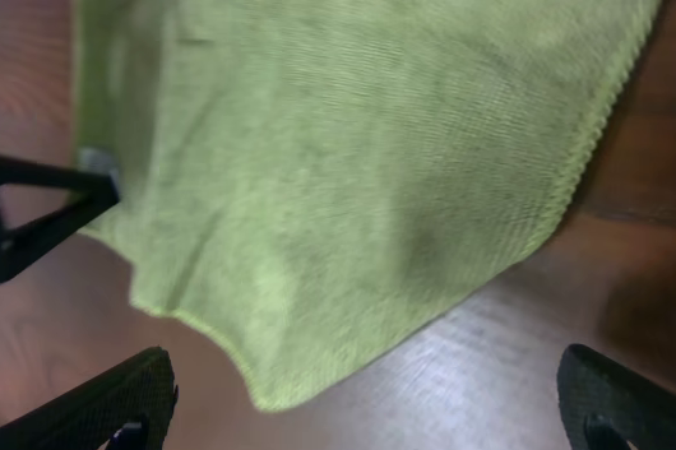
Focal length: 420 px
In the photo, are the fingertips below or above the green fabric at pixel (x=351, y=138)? In the photo, the fingertips are below the green fabric at pixel (x=351, y=138).
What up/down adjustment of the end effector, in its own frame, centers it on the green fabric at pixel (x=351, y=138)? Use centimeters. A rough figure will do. Move the gripper 4 centimeters up.
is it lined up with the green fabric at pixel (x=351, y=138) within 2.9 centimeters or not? no
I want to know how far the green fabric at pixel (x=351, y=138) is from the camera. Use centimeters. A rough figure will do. Estimated at 15 centimeters.
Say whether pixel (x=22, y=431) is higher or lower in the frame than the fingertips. Pixel (x=22, y=431) is lower in the frame.
